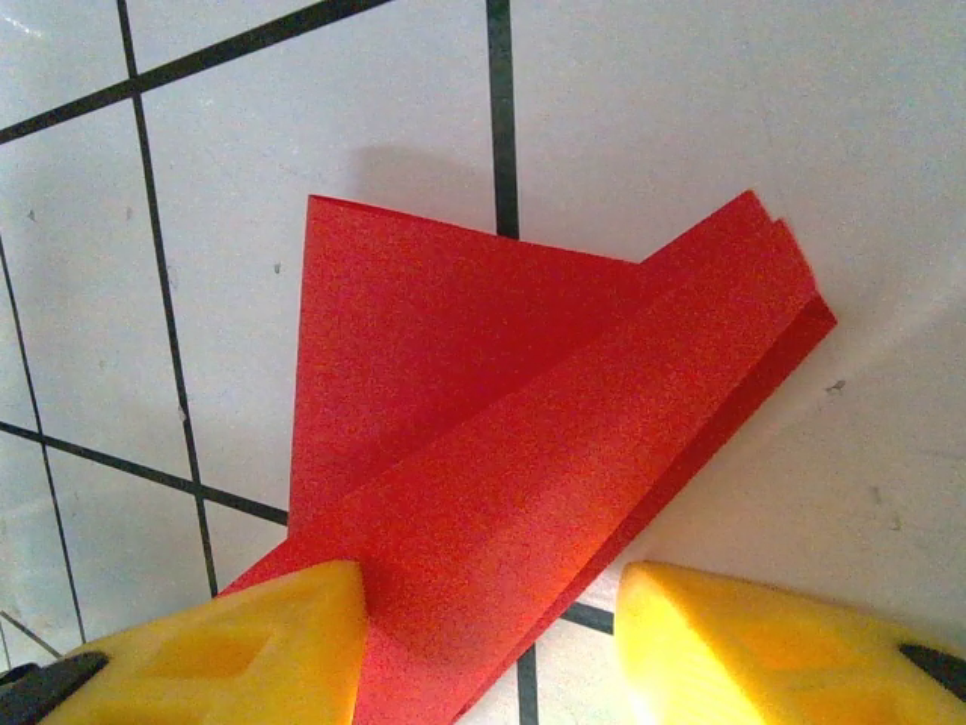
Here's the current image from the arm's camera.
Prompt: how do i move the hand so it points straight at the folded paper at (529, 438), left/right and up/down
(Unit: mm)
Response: 4 millimeters to the right / 28 millimeters up

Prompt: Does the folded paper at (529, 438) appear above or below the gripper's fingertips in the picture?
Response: above

